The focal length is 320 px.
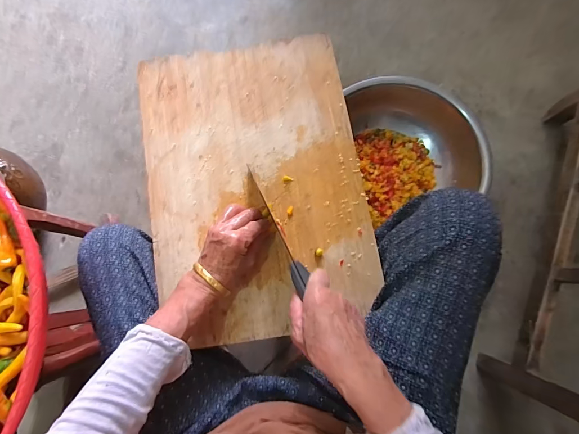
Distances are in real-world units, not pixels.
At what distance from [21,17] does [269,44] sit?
841mm

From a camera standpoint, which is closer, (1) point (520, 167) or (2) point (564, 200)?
(2) point (564, 200)

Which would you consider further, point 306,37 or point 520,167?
point 520,167

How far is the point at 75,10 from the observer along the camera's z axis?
85.2cm

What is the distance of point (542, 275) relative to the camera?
0.664 m

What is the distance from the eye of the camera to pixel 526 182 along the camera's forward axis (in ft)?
2.645

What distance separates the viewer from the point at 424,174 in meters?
0.788

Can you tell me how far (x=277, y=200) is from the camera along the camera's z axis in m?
0.472

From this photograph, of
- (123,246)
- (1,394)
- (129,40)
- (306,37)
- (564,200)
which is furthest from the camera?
(129,40)

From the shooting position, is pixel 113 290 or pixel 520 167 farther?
pixel 520 167

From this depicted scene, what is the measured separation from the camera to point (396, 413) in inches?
11.48

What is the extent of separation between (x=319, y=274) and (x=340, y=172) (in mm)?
179

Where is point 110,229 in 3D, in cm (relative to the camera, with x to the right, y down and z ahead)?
(-24.3, 1.7, 41.6)

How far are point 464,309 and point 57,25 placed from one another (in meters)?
1.150

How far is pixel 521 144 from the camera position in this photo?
0.825 m

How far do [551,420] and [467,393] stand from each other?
0.564 feet

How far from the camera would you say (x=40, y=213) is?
1.610ft

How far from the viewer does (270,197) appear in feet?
1.552

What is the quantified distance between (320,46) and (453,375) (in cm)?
49.1

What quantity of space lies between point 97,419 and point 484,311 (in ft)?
2.505

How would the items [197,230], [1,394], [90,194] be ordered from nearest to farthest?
[1,394] < [197,230] < [90,194]

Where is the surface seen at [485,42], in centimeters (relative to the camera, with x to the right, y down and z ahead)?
(49.9, -44.9, 89.3)

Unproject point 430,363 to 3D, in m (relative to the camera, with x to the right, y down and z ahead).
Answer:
(0.154, 0.162, 0.377)
